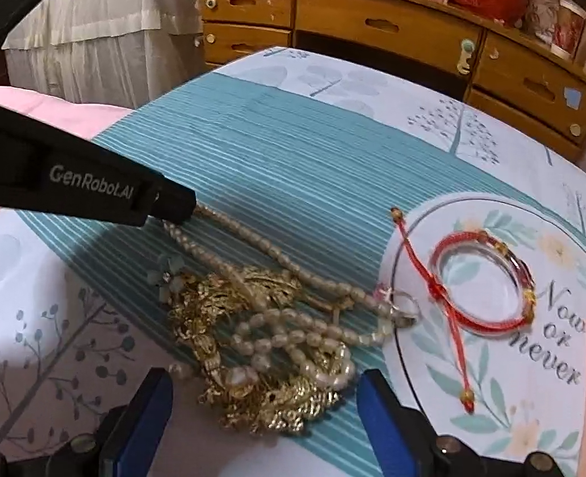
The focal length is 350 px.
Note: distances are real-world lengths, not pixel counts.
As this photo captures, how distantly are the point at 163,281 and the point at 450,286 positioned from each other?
0.135 metres

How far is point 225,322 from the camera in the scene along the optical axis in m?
0.134

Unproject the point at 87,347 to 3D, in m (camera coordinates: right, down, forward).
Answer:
(-0.086, 0.044, 0.122)

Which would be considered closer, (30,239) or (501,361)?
(501,361)

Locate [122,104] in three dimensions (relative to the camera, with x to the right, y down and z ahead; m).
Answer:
(-0.677, -0.570, 1.232)

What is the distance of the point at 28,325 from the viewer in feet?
0.410

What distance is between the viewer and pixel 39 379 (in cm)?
10.8

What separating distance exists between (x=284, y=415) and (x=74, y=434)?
81mm

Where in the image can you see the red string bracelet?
(480, 284)

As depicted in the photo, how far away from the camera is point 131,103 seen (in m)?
1.201

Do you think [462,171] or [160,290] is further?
[462,171]

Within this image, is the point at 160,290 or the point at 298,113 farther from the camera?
the point at 298,113

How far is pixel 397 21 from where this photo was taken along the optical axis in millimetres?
719

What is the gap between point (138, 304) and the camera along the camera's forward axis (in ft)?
0.455

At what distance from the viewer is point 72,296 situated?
13.8 centimetres

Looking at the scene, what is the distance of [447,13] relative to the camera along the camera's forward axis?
0.641 m

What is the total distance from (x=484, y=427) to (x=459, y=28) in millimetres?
857

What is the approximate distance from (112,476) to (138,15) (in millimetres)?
1266
